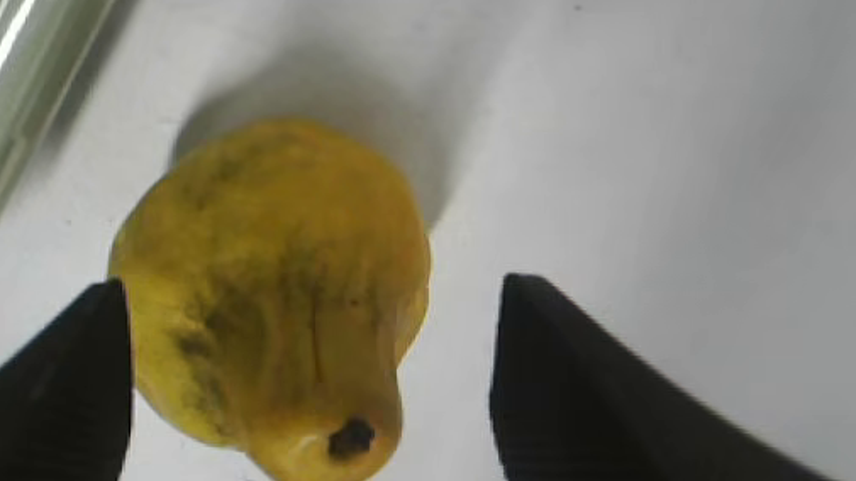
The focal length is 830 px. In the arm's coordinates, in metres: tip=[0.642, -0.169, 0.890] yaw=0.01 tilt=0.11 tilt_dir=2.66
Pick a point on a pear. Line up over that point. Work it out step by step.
Pear: pixel (275, 295)
Going straight down, the gripper lands at: (328, 220)
Offset right in the image ≈ -0.008 m
Offset up in the image ≈ -0.008 m
Image right, in the arm's axes = (cos(yaw), sin(yaw)) = (cos(0.01), sin(0.01)) = (1.000, 0.010)
Image up, in the arm's axes = (-sin(yaw), cos(yaw)) = (-0.010, 1.000)
Move = offset right × image right + offset up × image up = -0.008 × (1.000, 0.010) + (-0.008) × (-0.010, 1.000) = (-0.008, -0.008) m
New position = tip + move = (0.642, -0.169) + (-0.008, -0.008) = (0.634, -0.177) m
Distance to move = √((-0.008)² + (-0.008)²) = 0.011 m
Lined up before moving (within 0.02 m)? 0.011 < 0.02, so yes
